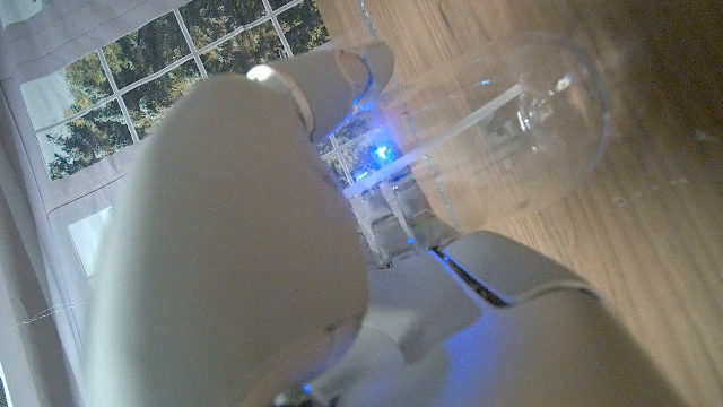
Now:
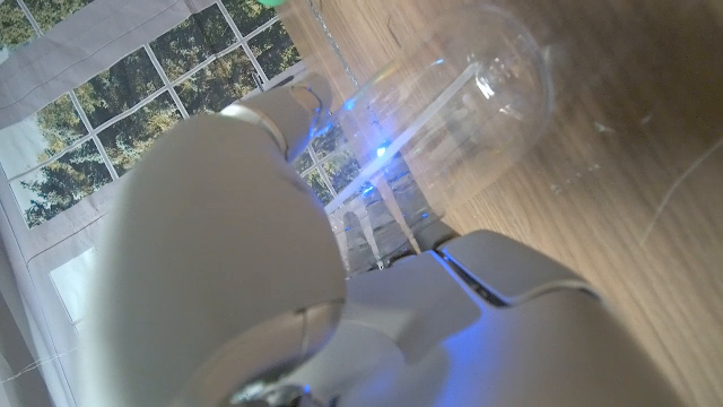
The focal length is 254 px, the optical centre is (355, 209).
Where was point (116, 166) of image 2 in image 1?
[138, 129]
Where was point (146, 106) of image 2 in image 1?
[171, 72]
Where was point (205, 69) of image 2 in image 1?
[232, 40]
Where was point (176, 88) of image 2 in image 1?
[202, 57]
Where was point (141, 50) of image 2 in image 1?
[171, 14]
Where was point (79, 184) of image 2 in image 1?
[101, 143]
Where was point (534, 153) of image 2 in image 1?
[600, 159]
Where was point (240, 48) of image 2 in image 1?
[269, 21]
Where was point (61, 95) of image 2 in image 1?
[90, 52]
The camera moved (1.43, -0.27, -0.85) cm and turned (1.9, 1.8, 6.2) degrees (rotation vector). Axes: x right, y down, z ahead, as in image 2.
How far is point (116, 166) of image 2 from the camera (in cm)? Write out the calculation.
In image 1: (138, 129)
Lens distortion: small
Corrected for the turn = (138, 129) rotated by (-1.9, -1.8, -6.2) degrees = (119, 161)
Parallax in y = 161 - 166 = -5 px, too small to triangulate
Depth ≈ 57.7 cm
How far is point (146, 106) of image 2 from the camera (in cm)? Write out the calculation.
In image 1: (171, 72)
Lens distortion: small, but non-square pixels can throw off triangulation
Depth ≈ 59.3 cm
